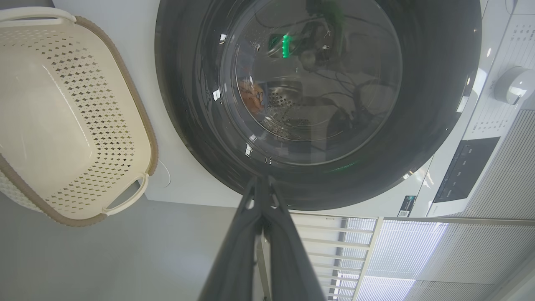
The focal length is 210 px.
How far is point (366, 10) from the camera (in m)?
0.282
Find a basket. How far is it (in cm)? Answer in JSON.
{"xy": [78, 149], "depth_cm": 41.3}
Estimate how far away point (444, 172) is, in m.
0.384
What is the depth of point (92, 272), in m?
0.427
